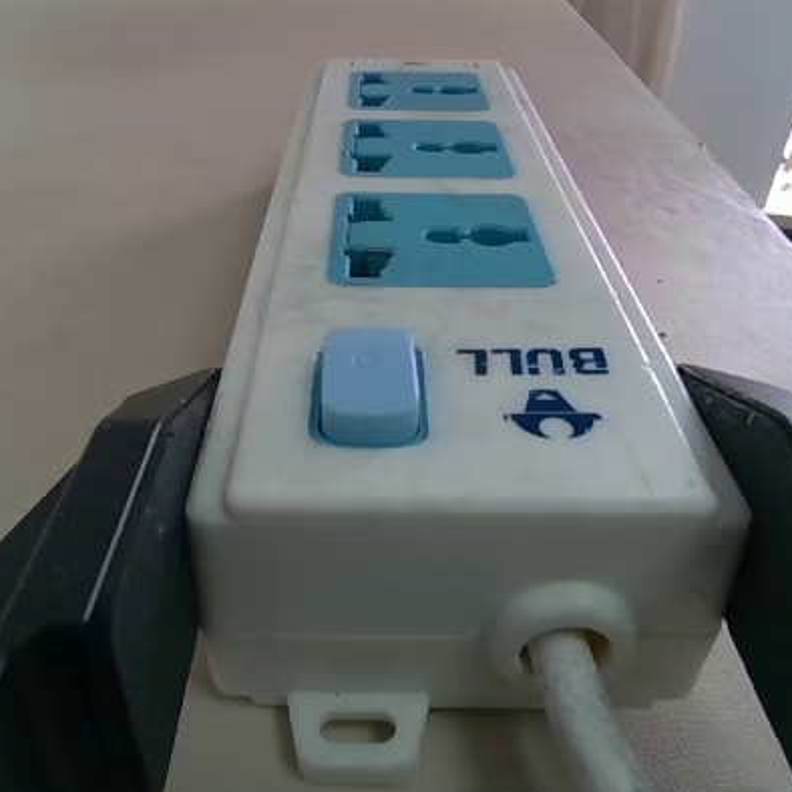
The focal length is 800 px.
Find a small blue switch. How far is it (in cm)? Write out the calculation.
Location: (370, 405)
Opposite edges: (318, 387), (421, 387)
Size in pixels = 421 − 318 = 103 px
Real size ≈ 1.1 cm
Depth = focal length × real size ÷ size in pixels = 800 × 1.1 ÷ 103 = 8.5 cm
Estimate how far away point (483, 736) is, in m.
0.097
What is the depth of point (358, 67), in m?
0.224
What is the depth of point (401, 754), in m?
0.092
